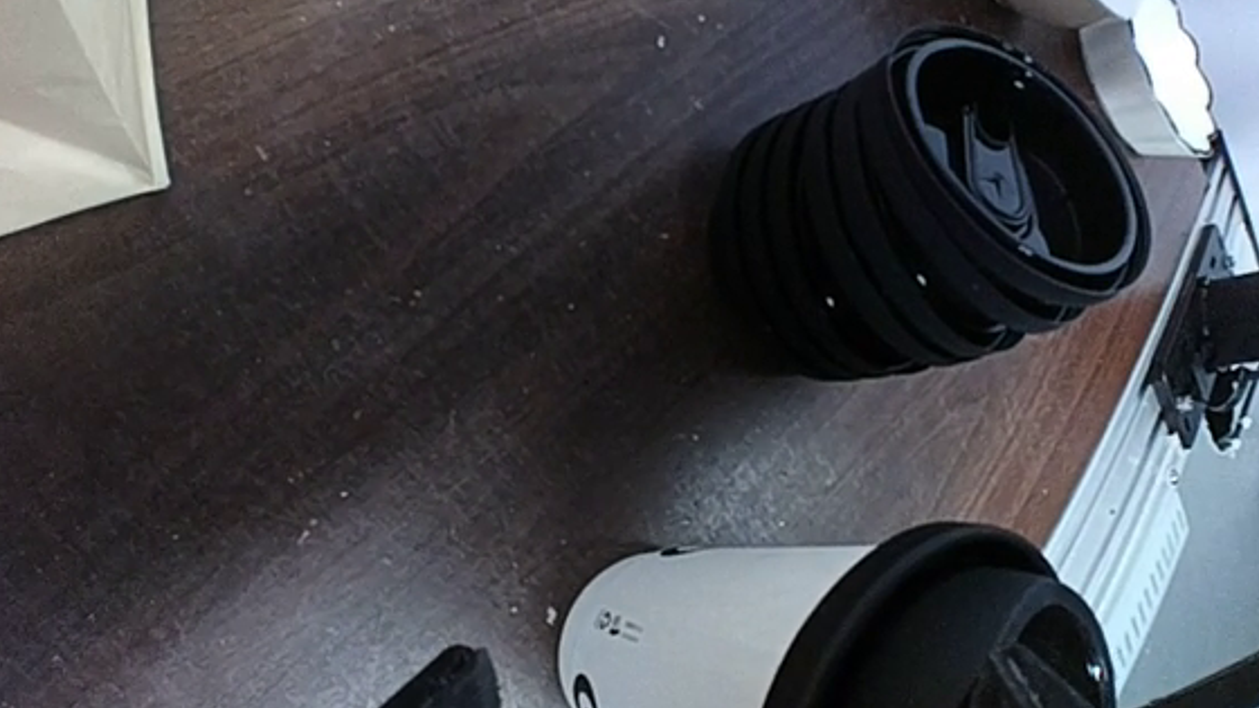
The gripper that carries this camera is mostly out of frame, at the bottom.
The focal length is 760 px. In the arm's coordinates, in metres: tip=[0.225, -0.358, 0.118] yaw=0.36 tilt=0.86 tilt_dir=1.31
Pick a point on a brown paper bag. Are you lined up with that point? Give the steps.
Brown paper bag: at (75, 144)
Going straight down, the gripper lands at: (496, 587)
Error right in the image ≈ -0.115 m
Error up in the image ≈ 0.088 m
Image right, in the arm's axes = (cos(yaw), sin(yaw)) = (cos(0.36), sin(0.36)) = (0.936, 0.352)
Image up, in the arm's axes = (-sin(yaw), cos(yaw)) = (-0.352, 0.936)
Move = error right × image right + error up × image up = -0.115 × (0.936, 0.352) + 0.088 × (-0.352, 0.936) = (-0.139, 0.042) m
New position = tip + move = (0.225, -0.358) + (-0.139, 0.042) = (0.086, -0.316) m
Length of the move = √((-0.139)² + 0.042²) = 0.145 m
Lined up (within 0.02 m)? 0.145 ≥ 0.02, so no
